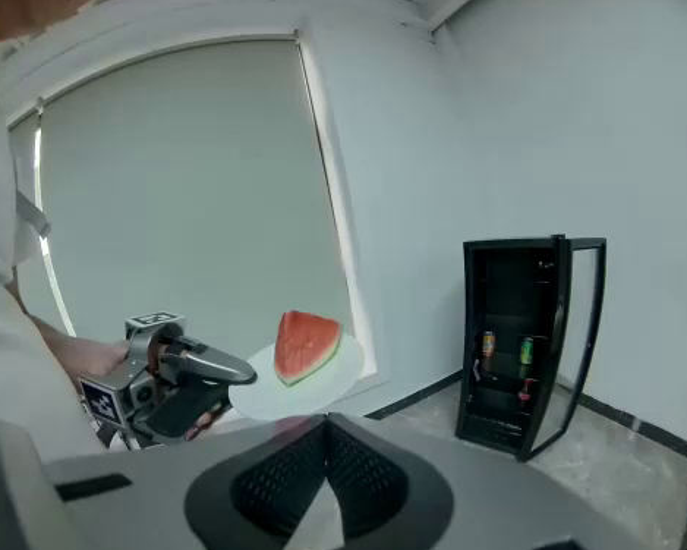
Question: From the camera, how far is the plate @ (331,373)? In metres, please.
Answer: 0.200

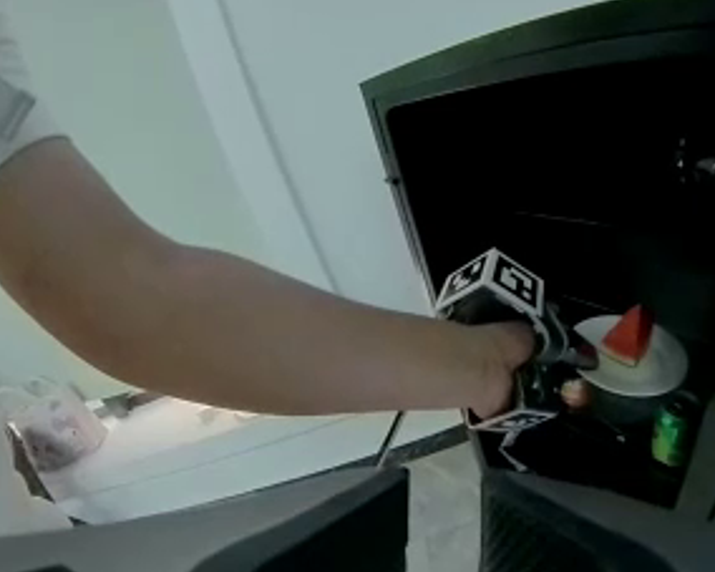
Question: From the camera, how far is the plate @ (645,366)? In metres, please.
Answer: 0.362

